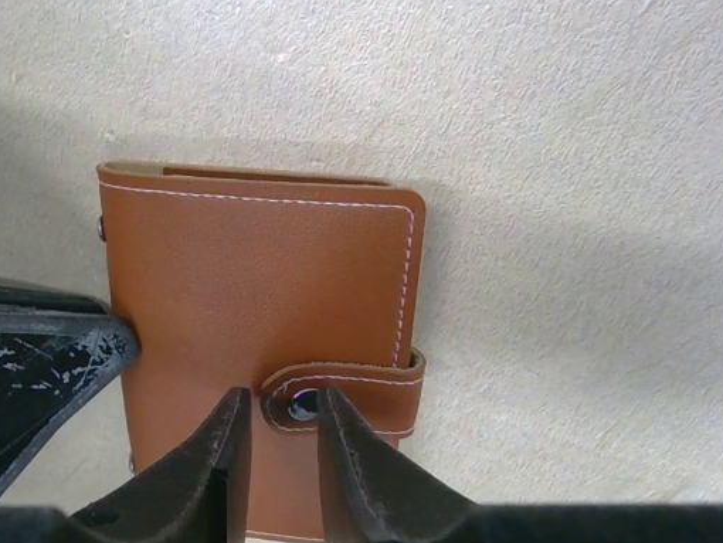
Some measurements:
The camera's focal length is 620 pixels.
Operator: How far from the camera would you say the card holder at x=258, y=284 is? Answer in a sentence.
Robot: Measured from the camera, the card holder at x=258, y=284 is 0.147 m away.
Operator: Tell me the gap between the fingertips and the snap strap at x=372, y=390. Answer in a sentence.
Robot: The separation between the fingertips and the snap strap at x=372, y=390 measures 0.023 m.
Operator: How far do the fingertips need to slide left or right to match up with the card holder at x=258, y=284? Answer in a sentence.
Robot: The left/right gap between the gripper fingers and the card holder at x=258, y=284 measures 0.006 m to the left.
